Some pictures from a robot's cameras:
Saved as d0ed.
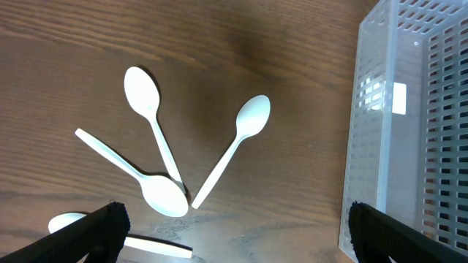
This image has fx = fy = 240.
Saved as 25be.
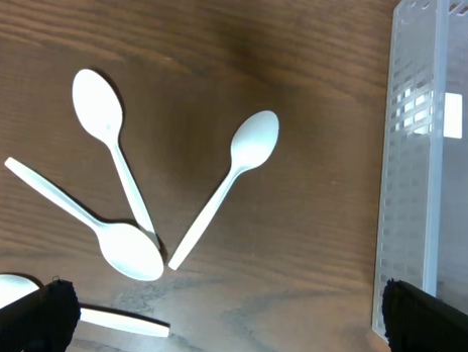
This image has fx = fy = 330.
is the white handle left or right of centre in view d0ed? left
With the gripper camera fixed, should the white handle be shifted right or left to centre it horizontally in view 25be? right
